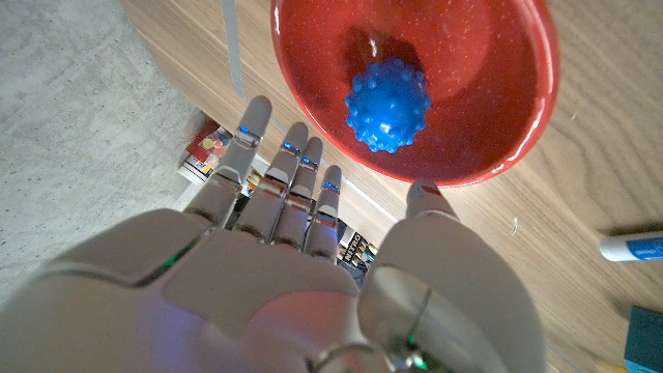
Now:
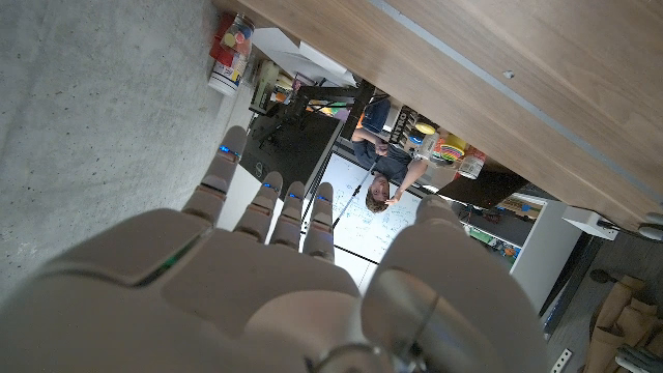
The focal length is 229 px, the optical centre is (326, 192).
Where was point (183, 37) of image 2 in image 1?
[162, 135]
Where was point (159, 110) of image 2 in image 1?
[110, 193]
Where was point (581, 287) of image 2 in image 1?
out of view
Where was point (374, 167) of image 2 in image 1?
hidden
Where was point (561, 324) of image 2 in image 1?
out of view
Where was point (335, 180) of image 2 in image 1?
hidden
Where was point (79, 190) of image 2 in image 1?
out of view
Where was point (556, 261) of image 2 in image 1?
out of view
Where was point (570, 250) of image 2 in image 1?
out of view
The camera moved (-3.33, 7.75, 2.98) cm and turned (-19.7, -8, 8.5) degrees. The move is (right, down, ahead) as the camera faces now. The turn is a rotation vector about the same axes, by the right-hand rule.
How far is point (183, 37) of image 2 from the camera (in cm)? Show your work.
Same point in image 1: (162, 135)
Lens distortion: small, but non-square pixels can throw off triangulation
Estimated depth ≈ 67.5 cm
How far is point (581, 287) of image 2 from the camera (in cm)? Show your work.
Same point in image 1: out of view, so can't triangulate
Estimated depth ≈ 161.5 cm
